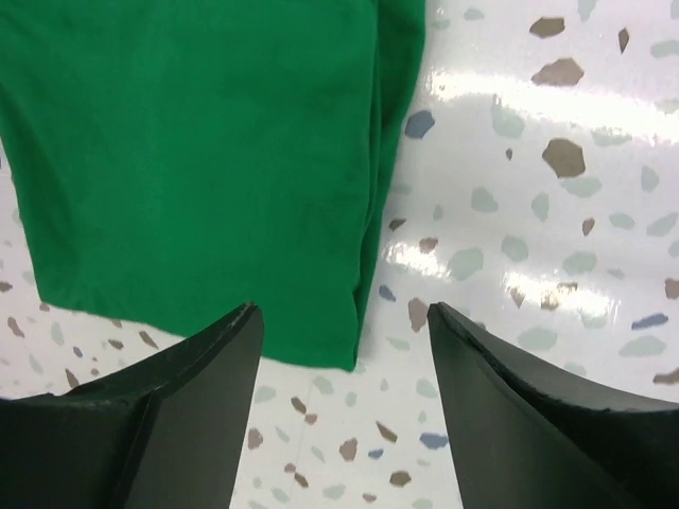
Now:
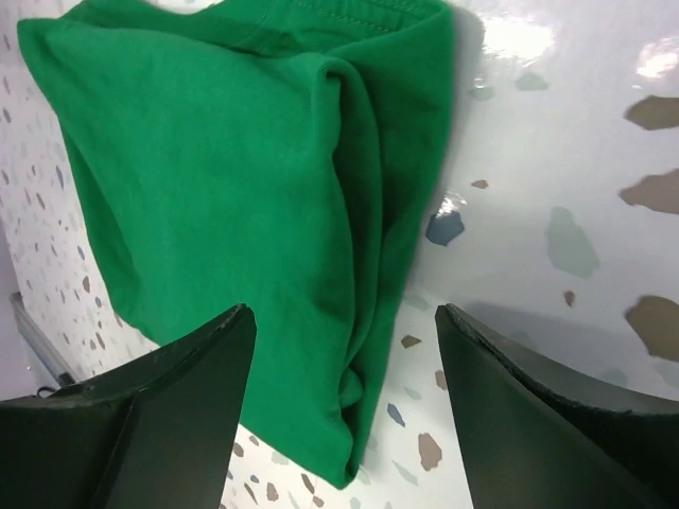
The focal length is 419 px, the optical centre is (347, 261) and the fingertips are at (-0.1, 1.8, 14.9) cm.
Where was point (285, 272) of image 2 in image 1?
[308, 171]
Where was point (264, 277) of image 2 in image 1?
[283, 182]
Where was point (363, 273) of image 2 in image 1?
[373, 165]
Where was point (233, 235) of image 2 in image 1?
[249, 151]
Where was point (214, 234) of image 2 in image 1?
[226, 155]
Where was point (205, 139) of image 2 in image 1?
[222, 58]
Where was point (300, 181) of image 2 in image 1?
[346, 74]
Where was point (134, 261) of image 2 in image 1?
[82, 226]
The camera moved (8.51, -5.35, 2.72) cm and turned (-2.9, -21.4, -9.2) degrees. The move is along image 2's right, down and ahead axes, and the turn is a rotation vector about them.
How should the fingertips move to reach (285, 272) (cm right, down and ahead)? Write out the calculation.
Match in image 1: (308, 171)
Lens distortion: small
Without the rotation = (308, 171) rotated by (2.9, 21.4, 9.2) degrees = (486, 152)
Parallax in x = 486 - 285 = 201 px
Pixels from centre = 486 - 347 = 139 px
Depth = (focal length · move right - pixels from centre · move ahead) / parallax = (419 · 8.51 - 139 · 2.72) / 201 = (3565.69 - 378.08) / 201 = 3187.61 / 201 = 15.9 cm
Right of the camera = (x - centre x) · depth / focal length = (285 - 347) · 15.9 / 419 = -2.4 cm
Down from the camera = (y - centre y) · depth / focal length = (272 - 261) · 15.9 / 419 = 0.4 cm
From the fingertips = (right, down, depth) - fingertips = (-2.4, 0.4, 15.9) - (-0.1, 1.8, 14.9) = (-2.3, -1.4, 1.0) cm
Would closing now pinch that exact spot? no
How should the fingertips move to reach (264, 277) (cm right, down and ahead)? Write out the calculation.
Match in image 1: (283, 182)
Lens distortion: small
Without the rotation = (283, 182) rotated by (2.9, 21.4, 9.2) degrees = (457, 161)
Parallax in x = 457 - 264 = 193 px
Pixels from centre = 457 - 347 = 110 px
Depth = (focal length · move right - pixels from centre · move ahead) / parallax = (419 · 8.51 - 110 · 2.72) / 193 = (3565.69 - 299.2) / 193 = 3266.49 / 193 = 16.9 cm
Right of the camera = (x - centre x) · depth / focal length = (264 - 347) · 16.9 / 419 = -3.3 cm
Down from the camera = (y - centre y) · depth / focal length = (277 - 261) · 16.9 / 419 = 0.6 cm
From the fingertips = (right, down, depth) - fingertips = (-3.3, 0.6, 16.9) - (-0.1, 1.8, 14.9) = (-3.2, -1.2, 2.0) cm
Would closing now pinch that exact spot? no
